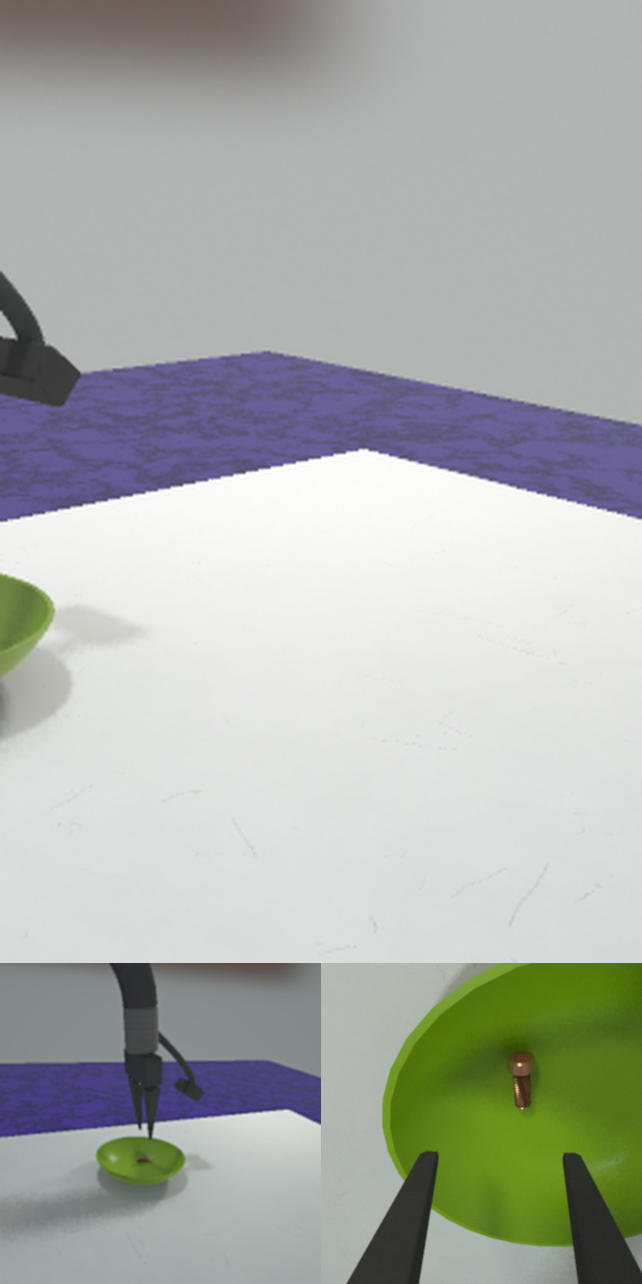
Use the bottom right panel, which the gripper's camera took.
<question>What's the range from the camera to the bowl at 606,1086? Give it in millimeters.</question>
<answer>Around 151 mm.</answer>
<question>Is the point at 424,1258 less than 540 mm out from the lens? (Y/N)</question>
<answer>Y</answer>
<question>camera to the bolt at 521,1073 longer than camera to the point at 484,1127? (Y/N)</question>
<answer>N</answer>
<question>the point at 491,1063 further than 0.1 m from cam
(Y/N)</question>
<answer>Y</answer>
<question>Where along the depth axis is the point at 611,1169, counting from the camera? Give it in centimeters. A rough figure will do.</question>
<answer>Close to 18 cm.</answer>
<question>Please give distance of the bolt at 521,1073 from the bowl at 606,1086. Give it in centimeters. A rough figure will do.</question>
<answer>~5 cm</answer>
